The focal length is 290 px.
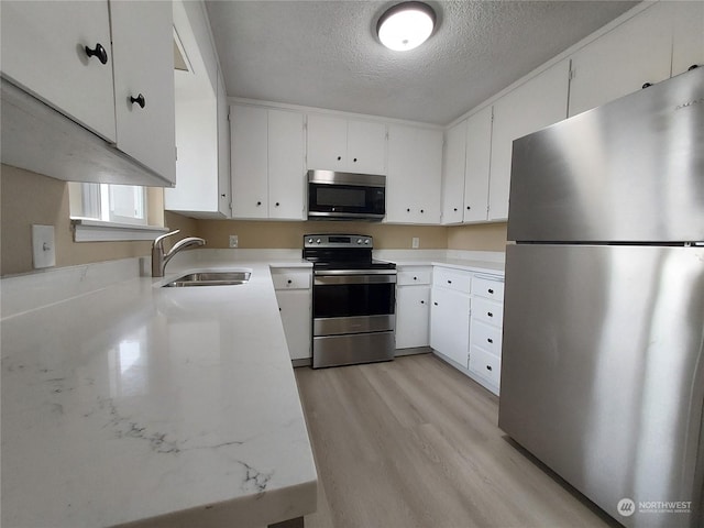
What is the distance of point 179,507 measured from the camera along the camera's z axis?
23cm

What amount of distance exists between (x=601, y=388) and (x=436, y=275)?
5.58ft

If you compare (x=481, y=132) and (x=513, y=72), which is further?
(x=481, y=132)

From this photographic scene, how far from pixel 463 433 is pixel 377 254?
6.35ft

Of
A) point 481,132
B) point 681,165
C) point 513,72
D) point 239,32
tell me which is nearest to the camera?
point 681,165

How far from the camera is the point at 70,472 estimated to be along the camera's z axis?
0.25 metres

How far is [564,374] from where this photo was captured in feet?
4.15

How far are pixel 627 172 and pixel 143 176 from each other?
1.68 metres

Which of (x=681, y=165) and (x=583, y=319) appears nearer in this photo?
(x=681, y=165)

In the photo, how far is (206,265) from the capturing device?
2271mm

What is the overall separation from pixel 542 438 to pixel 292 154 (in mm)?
2616

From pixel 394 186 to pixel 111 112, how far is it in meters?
2.55

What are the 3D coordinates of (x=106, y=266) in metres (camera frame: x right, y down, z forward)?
(-0.95, 0.01, 1.13)

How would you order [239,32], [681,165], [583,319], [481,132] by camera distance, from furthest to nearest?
[481,132] > [239,32] > [583,319] > [681,165]

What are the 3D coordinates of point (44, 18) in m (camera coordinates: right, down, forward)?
(-0.43, -0.35, 0.41)

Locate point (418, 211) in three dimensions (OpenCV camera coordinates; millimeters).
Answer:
(687, -540, 3023)

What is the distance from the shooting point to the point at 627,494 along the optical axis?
3.46ft

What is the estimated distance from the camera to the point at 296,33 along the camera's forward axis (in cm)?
171

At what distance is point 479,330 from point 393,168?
1.70m

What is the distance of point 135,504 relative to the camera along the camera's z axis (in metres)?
0.23

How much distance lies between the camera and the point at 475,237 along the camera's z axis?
3.03 meters

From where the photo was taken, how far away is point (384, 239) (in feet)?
10.6
